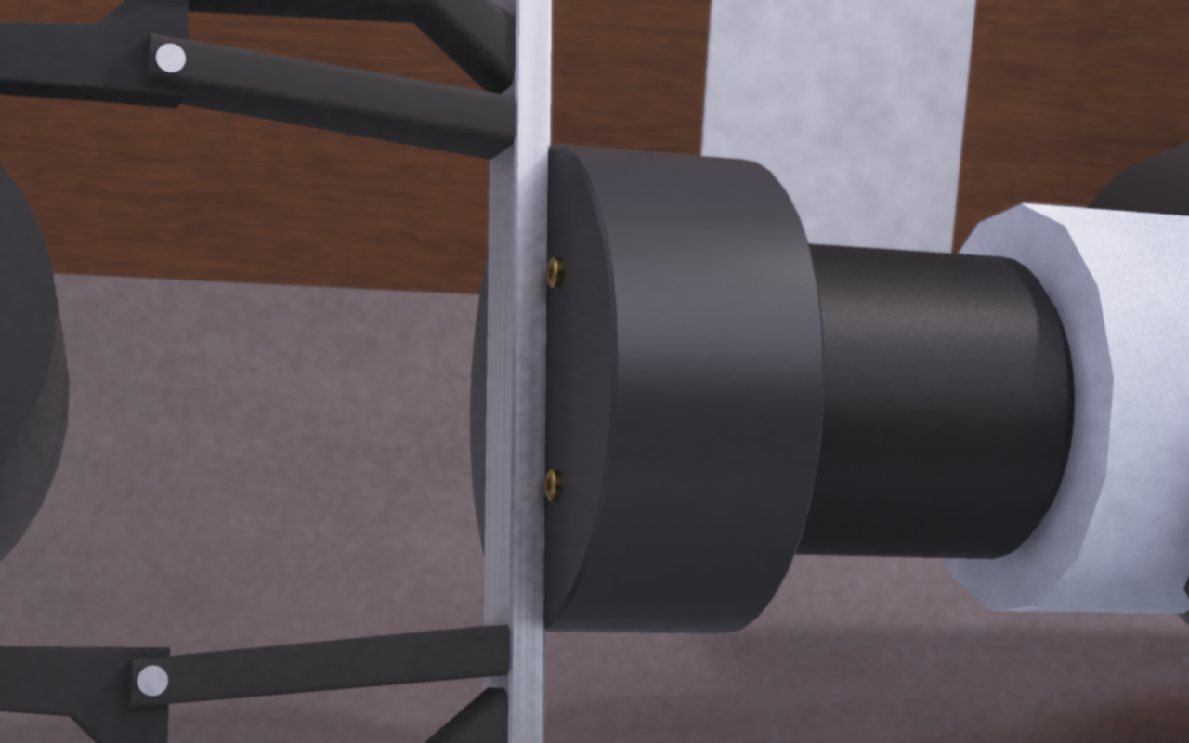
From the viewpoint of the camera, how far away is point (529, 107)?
0.384 m

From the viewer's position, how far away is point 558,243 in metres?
0.378

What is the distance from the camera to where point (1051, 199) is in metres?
3.957

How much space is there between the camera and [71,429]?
60.6 cm

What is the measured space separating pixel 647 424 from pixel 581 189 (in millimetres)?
41

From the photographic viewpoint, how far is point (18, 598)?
0.493 meters

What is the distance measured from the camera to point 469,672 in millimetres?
370

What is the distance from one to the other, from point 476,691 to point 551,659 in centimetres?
2.3

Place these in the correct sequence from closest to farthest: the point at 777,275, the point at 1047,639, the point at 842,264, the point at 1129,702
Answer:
the point at 777,275 < the point at 842,264 < the point at 1129,702 < the point at 1047,639

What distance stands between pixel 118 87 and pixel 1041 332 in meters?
0.155

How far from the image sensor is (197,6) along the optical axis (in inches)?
14.87

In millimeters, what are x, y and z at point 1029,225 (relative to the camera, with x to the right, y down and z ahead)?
(76, -25, 410)

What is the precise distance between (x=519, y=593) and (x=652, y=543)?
27 millimetres

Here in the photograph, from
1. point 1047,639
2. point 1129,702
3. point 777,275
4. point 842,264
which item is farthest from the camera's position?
point 1047,639

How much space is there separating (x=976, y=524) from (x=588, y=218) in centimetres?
8.6

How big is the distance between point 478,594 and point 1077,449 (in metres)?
0.162

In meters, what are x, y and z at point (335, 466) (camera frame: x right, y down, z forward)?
(-0.065, 0.024, 0.589)

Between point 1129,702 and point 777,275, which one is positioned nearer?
point 777,275

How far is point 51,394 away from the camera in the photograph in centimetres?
33.3

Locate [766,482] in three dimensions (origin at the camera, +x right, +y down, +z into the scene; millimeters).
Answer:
(26, 17, 360)

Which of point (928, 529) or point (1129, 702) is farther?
point (1129, 702)

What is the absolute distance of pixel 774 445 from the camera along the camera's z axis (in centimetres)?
35.8
